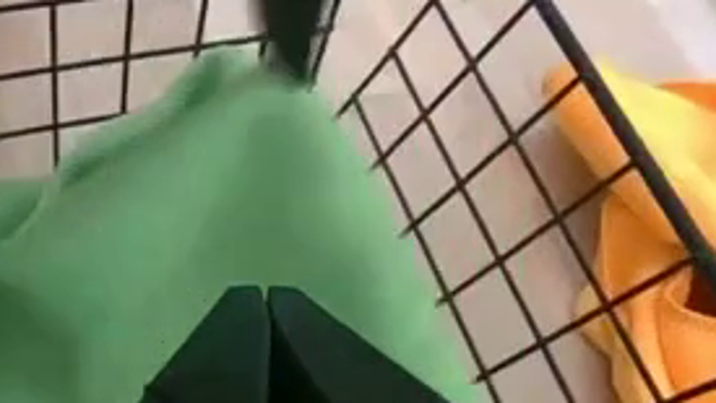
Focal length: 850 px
Prompt: Report the point-to-point distance between the spot at (x=589, y=178) and the spot at (x=701, y=300).
A: 2.9 inches
B: 1.9 inches
Response: A

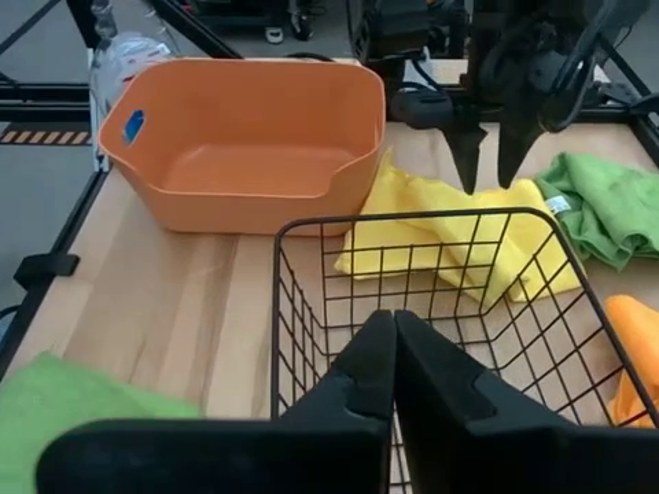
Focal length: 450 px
Prompt: Report the point-to-point distance between the spot at (x=621, y=351) and the spot at (x=164, y=220).
A: 4.8 inches
B: 9.0 inches
C: 31.9 inches
D: 16.9 inches
Response: D

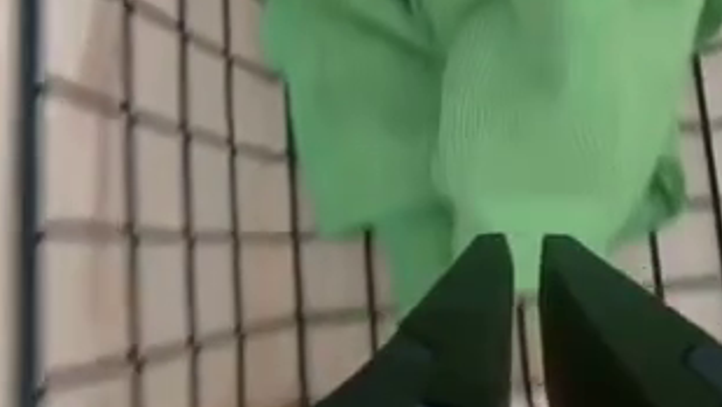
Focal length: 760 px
Prompt: Report the point-to-point distance between the spot at (x=176, y=387) and the spot at (x=342, y=141).
A: 2.7 inches
B: 1.9 inches
C: 3.9 inches
D: 1.4 inches
Response: C

